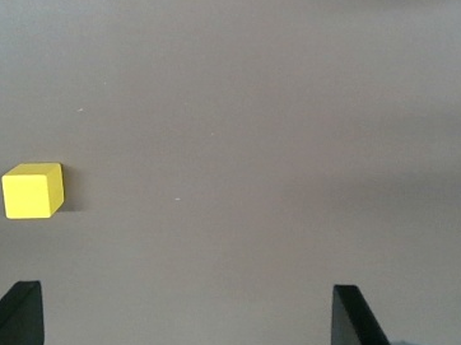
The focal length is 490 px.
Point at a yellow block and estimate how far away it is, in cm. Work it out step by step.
Location: (33, 190)
Edges: (3, 190), (64, 190)
Apparent size = 64 − 3 = 61 px
True size ≈ 6.5 cm
Depth = focal length × true size / apparent size = 490 × 6.5 / 61 = 52.2 cm
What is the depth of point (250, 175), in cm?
57.4
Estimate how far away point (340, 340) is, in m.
0.142
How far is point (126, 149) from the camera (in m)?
0.570
